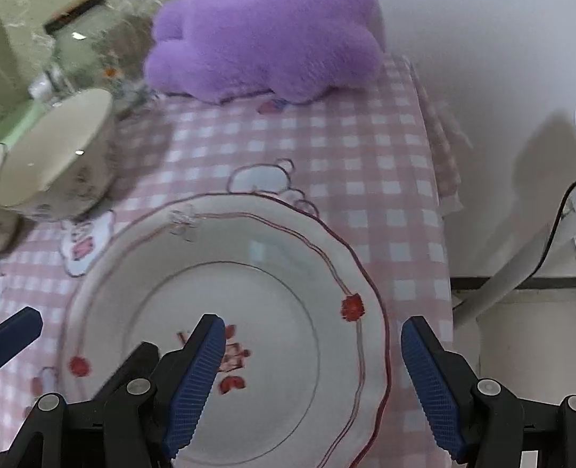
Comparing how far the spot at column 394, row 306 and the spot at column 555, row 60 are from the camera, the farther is the spot at column 555, row 60.
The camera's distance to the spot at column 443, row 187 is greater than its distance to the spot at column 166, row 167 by 0.128 m.
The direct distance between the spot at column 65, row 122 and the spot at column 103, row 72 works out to 0.069 m.
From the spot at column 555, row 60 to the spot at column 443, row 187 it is 0.235 m.
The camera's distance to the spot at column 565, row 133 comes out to 0.338 m.
